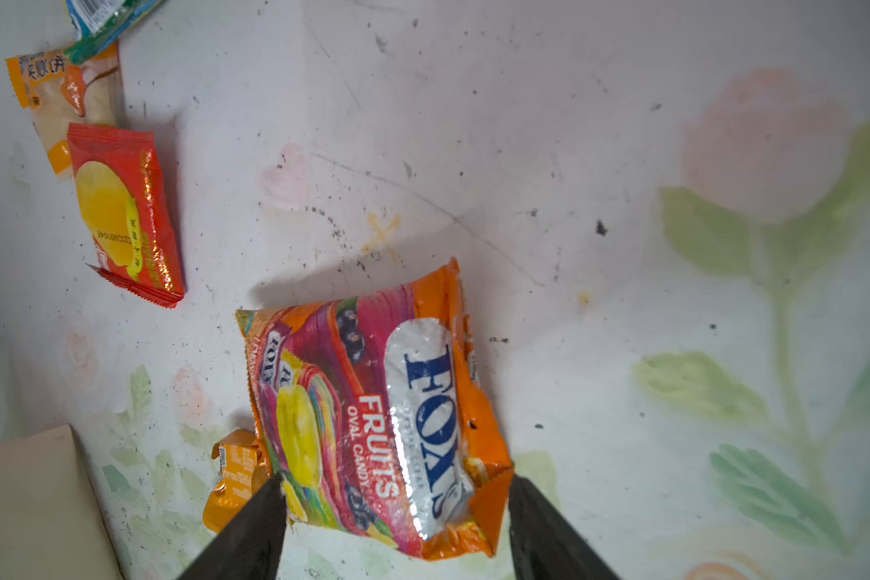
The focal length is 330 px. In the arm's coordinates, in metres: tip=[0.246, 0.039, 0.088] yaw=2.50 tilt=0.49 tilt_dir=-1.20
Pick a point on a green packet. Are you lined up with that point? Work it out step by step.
Green packet: pixel (100, 19)
Going straight down, the gripper lands at: (437, 421)
Error right in the picture ≈ -0.197 m
Error up in the picture ≈ 0.176 m
Picture right, in the arm's axes = (cos(yaw), sin(yaw)) = (cos(2.50), sin(2.50)) = (-0.801, 0.598)
Picture up, in the arm's axes = (-sin(yaw), cos(yaw)) = (-0.598, -0.801)
Move = error right × picture right + error up × picture up = -0.197 × (-0.801, 0.598) + 0.176 × (-0.598, -0.801) = (0.053, -0.259) m
Target = tip + move = (0.246, 0.039) + (0.053, -0.259) = (0.299, -0.220) m
Distance to move = √(0.053² + (-0.259)²) = 0.264 m
Lined up (within 0.02 m)? 0.264 ≥ 0.02, so no
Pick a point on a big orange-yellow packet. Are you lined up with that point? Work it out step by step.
Big orange-yellow packet: pixel (377, 430)
Going straight down, the gripper lands at: (437, 421)
Error right in the picture ≈ -0.024 m
Error up in the picture ≈ -0.007 m
Picture right, in the arm's axes = (cos(yaw), sin(yaw)) = (cos(2.50), sin(2.50)) = (-0.801, 0.598)
Picture up, in the arm's axes = (-sin(yaw), cos(yaw)) = (-0.598, -0.801)
Move = error right × picture right + error up × picture up = -0.024 × (-0.801, 0.598) + (-0.007) × (-0.598, -0.801) = (0.023, -0.009) m
Target = tip + move = (0.246, 0.039) + (0.023, -0.009) = (0.269, 0.030) m
Distance to move = √(0.023² + (-0.009)²) = 0.025 m
Lined up (within 0.02 m)? 0.025 ≥ 0.02, so no
